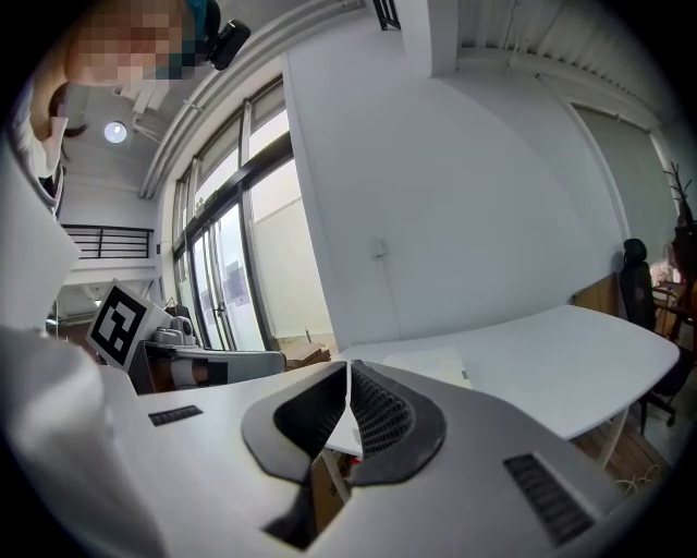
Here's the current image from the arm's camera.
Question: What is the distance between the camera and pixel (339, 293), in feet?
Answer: 3.0 ft.

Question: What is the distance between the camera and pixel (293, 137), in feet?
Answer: 3.2 ft.

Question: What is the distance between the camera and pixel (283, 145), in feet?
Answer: 4.2 ft.

